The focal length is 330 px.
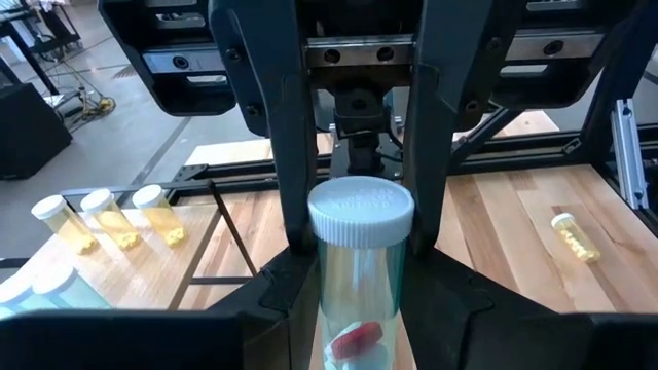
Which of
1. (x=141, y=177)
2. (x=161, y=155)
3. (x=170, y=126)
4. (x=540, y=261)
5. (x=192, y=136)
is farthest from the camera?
(x=170, y=126)

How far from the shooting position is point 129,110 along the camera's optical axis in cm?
333.3

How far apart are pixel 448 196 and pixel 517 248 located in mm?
129

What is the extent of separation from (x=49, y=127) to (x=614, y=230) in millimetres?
3624

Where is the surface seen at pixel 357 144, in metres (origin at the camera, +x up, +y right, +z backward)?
(0.071, 0.043, -0.549)

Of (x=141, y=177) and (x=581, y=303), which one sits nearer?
(x=581, y=303)

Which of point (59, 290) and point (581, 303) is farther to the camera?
point (581, 303)

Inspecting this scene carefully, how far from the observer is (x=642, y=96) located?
212.6cm

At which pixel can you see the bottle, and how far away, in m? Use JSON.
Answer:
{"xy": [358, 269], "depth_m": 0.085}

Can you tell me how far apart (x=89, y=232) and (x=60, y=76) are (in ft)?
15.56

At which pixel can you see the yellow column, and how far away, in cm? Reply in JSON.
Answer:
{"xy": [108, 218], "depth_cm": 31.9}

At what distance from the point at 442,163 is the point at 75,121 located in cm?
411.0

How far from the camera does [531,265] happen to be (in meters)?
0.41

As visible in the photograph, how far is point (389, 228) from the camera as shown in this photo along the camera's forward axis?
3.21 inches

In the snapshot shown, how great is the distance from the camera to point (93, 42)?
17.328ft

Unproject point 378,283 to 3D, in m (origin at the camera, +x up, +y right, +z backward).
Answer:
(-0.025, 0.012, -0.087)

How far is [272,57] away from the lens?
8.9cm

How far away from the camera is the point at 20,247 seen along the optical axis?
192.0cm

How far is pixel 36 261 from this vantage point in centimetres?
34.6
